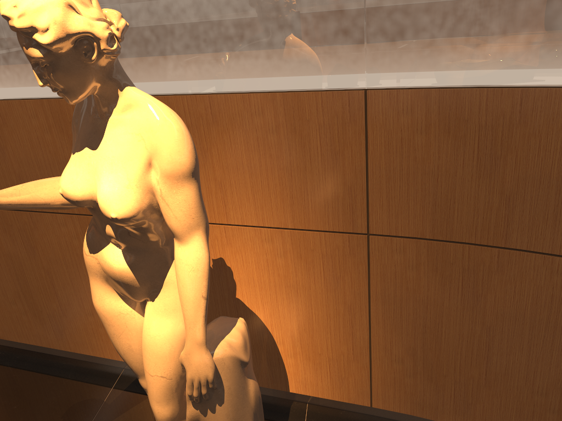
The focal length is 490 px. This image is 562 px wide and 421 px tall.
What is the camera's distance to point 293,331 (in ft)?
6.71

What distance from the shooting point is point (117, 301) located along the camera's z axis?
1451 mm

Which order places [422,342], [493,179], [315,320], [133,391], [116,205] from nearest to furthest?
1. [116,205]
2. [493,179]
3. [422,342]
4. [315,320]
5. [133,391]

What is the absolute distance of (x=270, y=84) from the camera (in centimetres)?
164

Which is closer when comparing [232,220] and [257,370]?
[232,220]

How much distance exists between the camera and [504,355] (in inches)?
68.1

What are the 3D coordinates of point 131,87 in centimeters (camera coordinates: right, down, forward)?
(-34, -28, 110)

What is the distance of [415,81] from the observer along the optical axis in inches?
58.3

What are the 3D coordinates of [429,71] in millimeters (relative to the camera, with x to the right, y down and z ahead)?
(444, -416, 1454)

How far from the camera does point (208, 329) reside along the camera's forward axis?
1.39m

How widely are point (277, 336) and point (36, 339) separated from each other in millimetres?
1450

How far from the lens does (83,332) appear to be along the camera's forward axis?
250 centimetres

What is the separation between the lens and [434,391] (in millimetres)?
1925

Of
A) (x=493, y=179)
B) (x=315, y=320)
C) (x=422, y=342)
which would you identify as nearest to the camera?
(x=493, y=179)

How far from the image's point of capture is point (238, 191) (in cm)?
185

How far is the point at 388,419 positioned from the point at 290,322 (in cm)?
64

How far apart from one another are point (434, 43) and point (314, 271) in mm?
915

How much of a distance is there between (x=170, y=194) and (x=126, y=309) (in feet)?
1.65

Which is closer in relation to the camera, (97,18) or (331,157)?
(97,18)

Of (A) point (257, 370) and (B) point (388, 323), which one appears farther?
(A) point (257, 370)

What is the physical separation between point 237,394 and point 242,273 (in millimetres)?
709

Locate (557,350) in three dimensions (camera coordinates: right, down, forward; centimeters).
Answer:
(93, 47, 163)

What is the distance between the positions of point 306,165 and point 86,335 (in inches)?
61.6
